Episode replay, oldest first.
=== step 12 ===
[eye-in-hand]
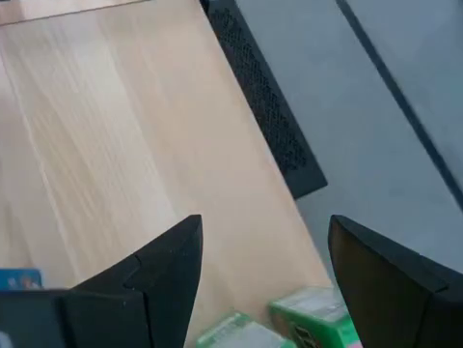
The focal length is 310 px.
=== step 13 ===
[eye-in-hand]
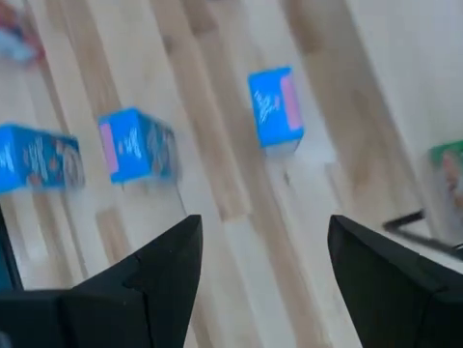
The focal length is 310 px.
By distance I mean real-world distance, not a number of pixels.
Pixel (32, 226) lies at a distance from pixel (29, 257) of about 45 millimetres.
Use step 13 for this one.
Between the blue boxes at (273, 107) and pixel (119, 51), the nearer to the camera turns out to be the blue boxes at (273, 107).
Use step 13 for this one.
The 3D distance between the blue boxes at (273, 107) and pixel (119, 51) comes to 283 millimetres.
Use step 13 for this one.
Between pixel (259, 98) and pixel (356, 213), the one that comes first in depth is pixel (259, 98).
